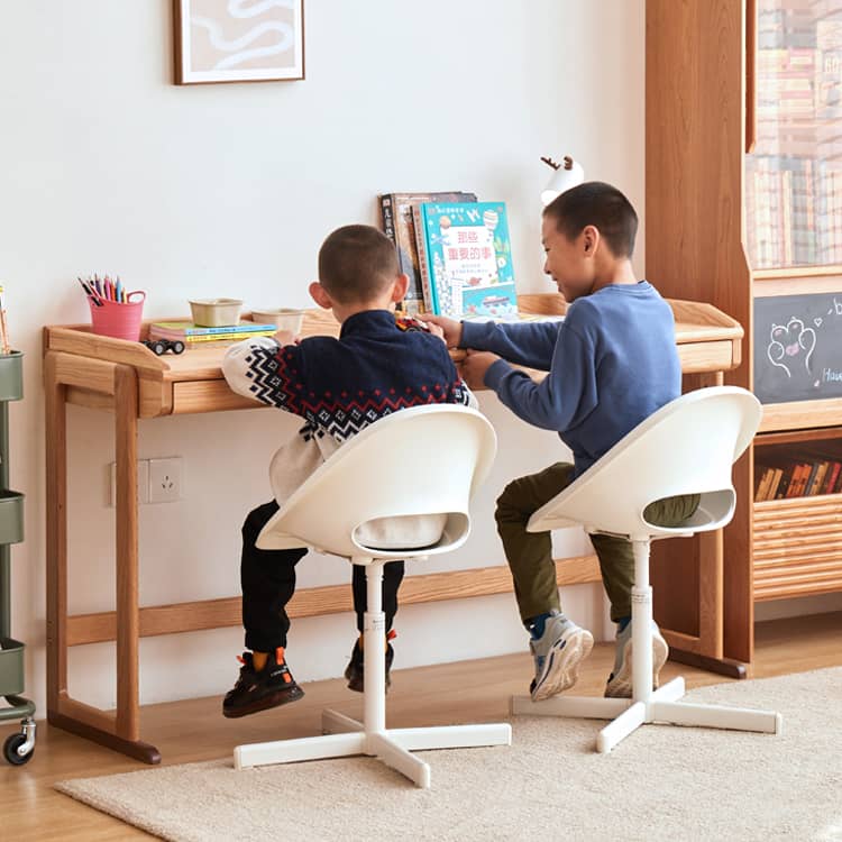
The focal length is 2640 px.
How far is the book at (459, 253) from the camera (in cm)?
575.5
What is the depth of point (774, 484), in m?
6.22
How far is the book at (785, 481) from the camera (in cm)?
624.7
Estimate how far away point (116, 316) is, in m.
5.08
